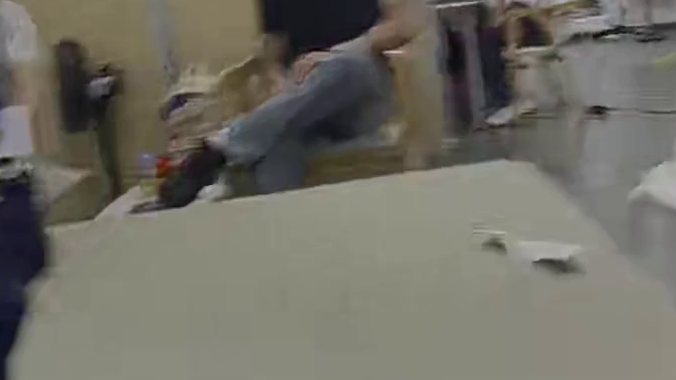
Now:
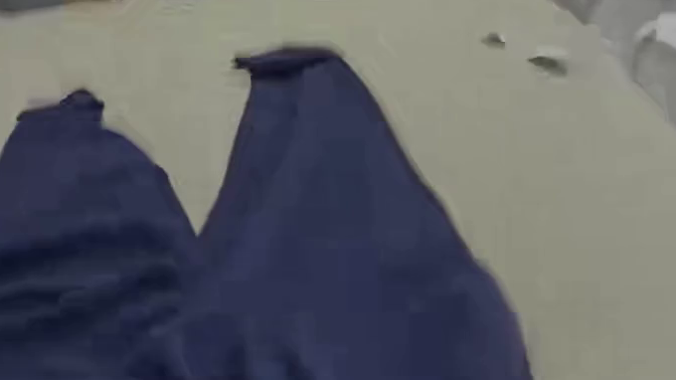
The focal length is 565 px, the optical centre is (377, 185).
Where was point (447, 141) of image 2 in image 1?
out of view
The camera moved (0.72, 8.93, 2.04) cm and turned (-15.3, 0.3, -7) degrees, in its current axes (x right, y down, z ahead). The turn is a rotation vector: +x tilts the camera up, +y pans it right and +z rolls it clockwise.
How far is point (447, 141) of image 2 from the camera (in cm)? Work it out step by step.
In image 1: out of view, so can't triangulate
Depth by eye ~ 48.6 cm
